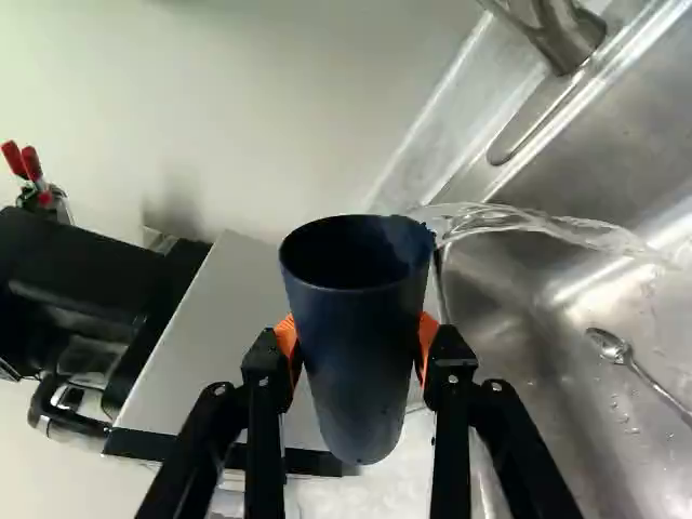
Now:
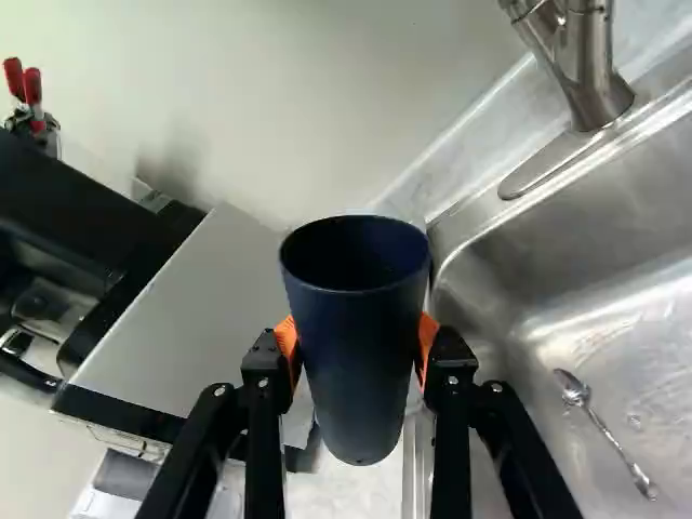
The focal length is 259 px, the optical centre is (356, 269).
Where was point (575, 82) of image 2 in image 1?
[538, 28]
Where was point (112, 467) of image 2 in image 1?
hidden
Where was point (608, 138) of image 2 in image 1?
[589, 75]
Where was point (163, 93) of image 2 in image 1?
[149, 141]
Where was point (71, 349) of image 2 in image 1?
[114, 395]
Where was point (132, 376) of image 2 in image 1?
[169, 411]
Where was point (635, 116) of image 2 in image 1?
[612, 45]
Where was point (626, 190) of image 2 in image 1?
[622, 126]
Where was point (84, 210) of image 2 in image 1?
[101, 265]
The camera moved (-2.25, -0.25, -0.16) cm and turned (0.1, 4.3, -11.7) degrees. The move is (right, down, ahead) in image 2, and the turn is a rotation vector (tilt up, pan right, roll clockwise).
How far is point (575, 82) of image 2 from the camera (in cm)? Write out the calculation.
Same point in image 1: (538, 28)
Lens distortion: too large to triangulate
Depth by eye ≈ 24.9 cm
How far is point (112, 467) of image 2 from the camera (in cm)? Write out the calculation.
Same point in image 1: hidden, so can't triangulate
Depth by eye ≈ 41.1 cm
